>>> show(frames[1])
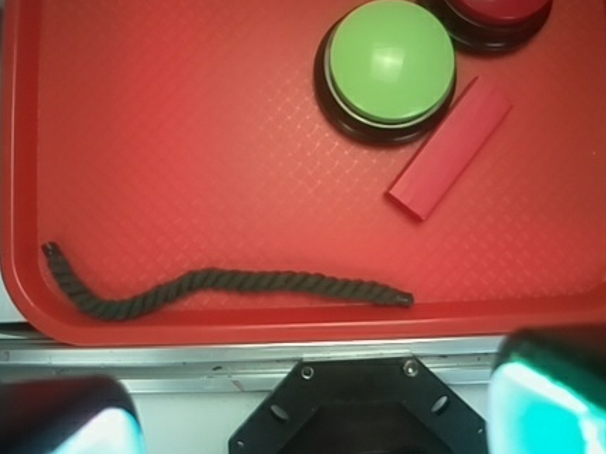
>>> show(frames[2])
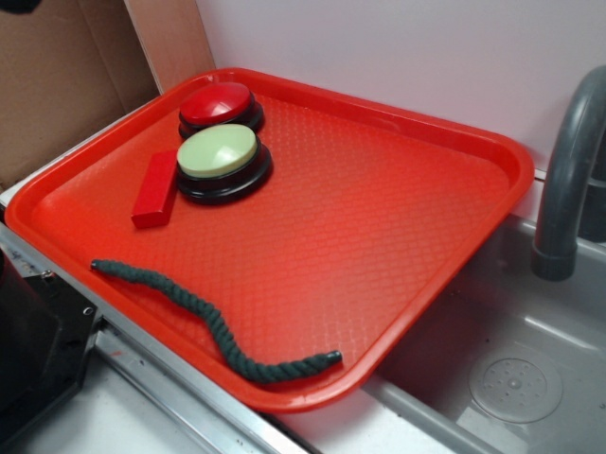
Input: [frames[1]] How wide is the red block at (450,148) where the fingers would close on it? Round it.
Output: 3 cm
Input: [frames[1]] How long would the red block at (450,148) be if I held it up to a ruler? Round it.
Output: 10 cm
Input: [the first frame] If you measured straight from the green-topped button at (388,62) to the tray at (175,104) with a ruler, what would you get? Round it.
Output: 14 cm
